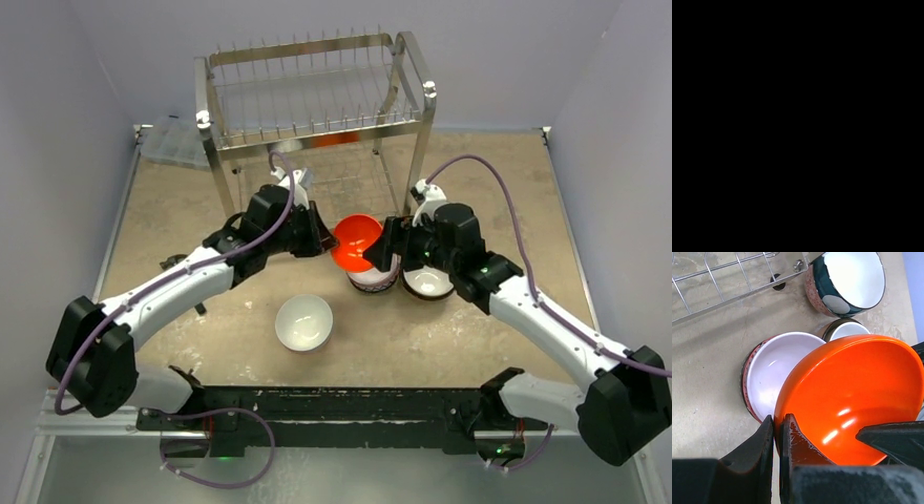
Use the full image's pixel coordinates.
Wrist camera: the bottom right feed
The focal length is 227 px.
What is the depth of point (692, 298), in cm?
26.9
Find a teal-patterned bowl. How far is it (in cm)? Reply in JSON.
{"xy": [846, 281], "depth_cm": 30.4}
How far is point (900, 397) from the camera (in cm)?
16.8
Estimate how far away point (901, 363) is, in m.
0.151
